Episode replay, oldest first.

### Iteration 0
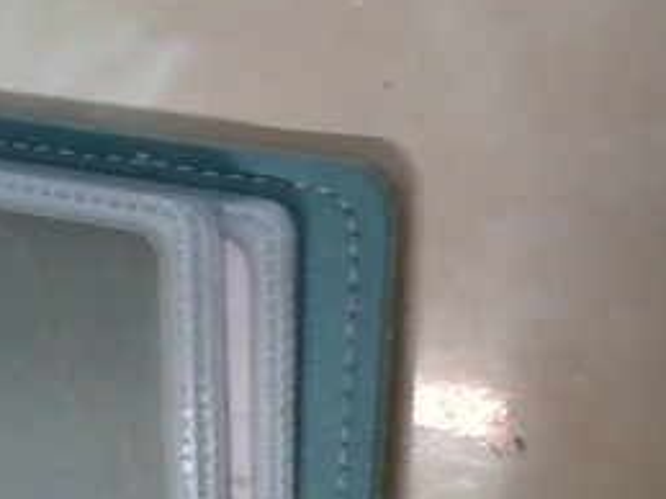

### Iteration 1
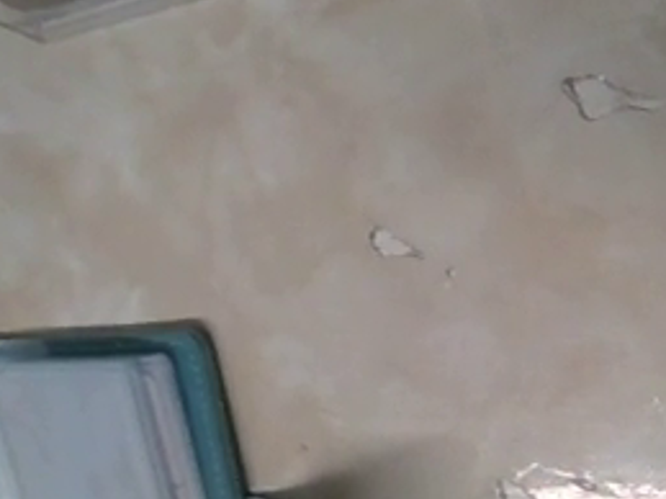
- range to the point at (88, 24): 23.6 cm
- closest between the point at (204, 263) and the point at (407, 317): the point at (407, 317)
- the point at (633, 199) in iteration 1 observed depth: 16.4 cm
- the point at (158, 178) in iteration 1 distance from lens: 23.4 cm
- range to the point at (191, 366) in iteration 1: 23.6 cm
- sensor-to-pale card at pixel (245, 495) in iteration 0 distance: 11.4 cm
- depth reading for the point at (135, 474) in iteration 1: 24.6 cm
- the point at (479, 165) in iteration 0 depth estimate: 10.2 cm
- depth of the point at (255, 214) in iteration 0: 10.7 cm
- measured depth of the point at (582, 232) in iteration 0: 9.9 cm
